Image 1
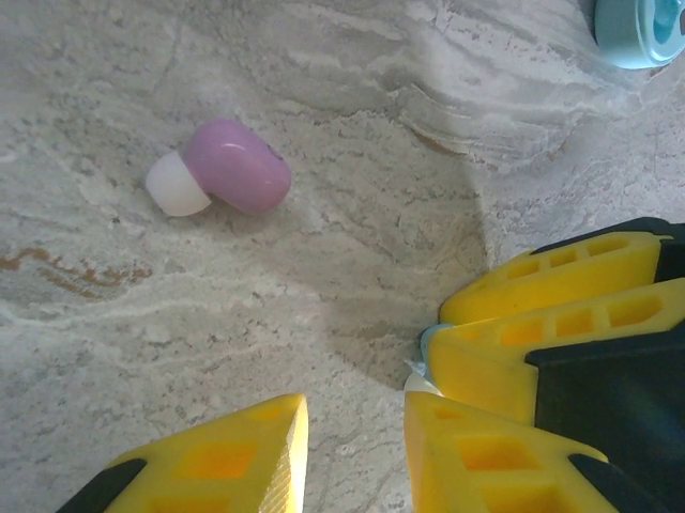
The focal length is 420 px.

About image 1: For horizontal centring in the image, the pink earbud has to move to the right.
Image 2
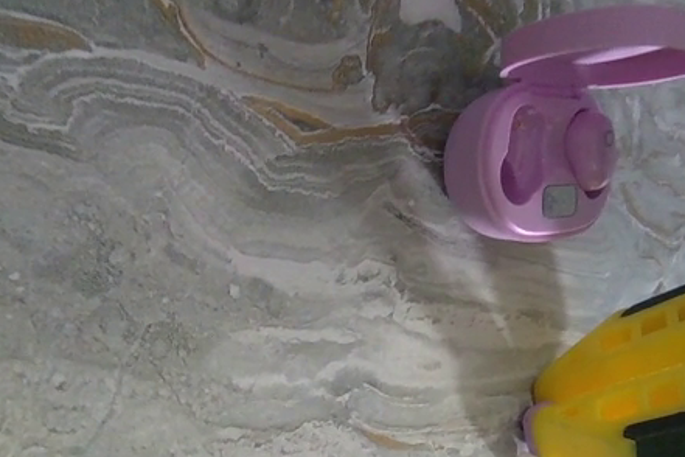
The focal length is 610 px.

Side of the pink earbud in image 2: right.
